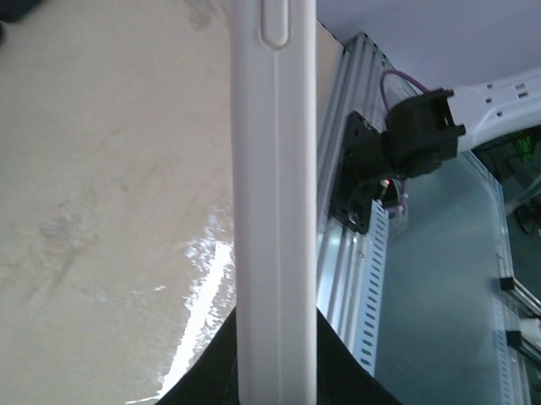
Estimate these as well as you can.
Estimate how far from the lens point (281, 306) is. Close to 5 centimetres.
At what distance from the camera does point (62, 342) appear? I'd estimate 22 centimetres.
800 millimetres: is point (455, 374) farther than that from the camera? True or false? False.
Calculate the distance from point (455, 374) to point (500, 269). 34 centimetres
